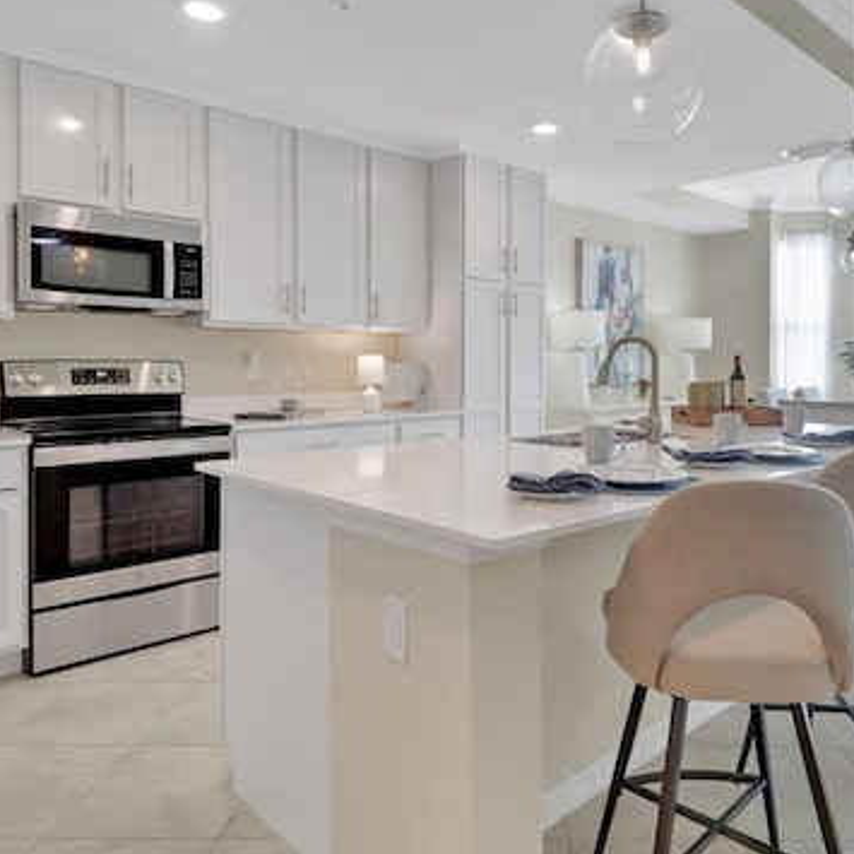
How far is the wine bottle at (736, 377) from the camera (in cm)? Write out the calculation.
Endpoints: (737, 353), (737, 409)
Physical size ≈ 20.2 cm
Size in the image = 409 - 353 = 56 px
Focal length ≈ 730 px
Depth = focal length · physical size / size in the image = 730 · 20.2 / 56 = 263.3 cm
